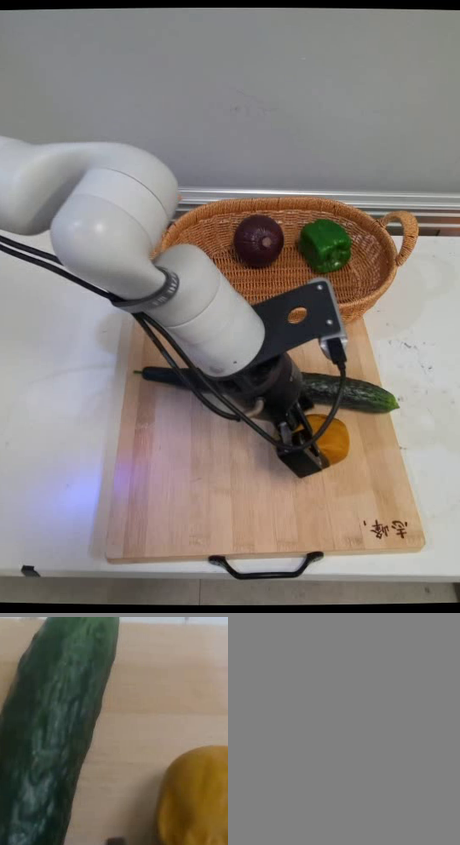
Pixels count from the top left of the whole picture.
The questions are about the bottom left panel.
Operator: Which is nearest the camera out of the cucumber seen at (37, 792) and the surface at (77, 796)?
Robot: The cucumber seen at (37, 792).
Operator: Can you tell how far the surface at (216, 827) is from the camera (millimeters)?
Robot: 179 mm.
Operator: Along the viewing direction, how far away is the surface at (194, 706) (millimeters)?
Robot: 255 mm.
